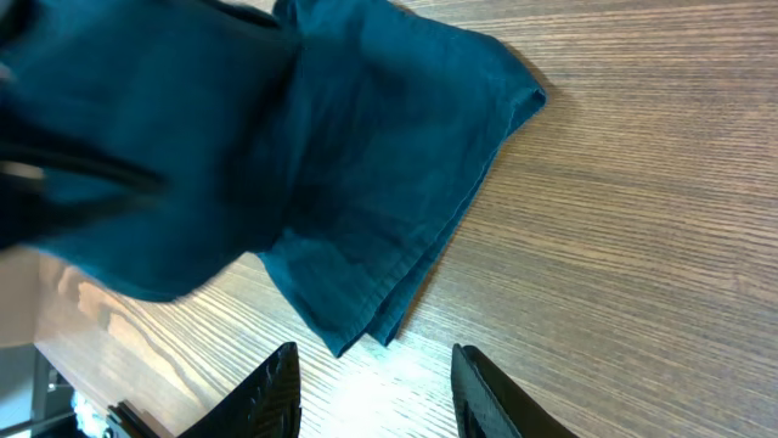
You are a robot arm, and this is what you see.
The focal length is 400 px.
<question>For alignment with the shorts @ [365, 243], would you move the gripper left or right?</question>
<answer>left</answer>
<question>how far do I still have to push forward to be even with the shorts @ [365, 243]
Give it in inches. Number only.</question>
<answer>8.5</answer>
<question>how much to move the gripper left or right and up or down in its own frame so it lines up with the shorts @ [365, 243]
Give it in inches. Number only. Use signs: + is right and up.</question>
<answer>-0.7, -3.3</answer>
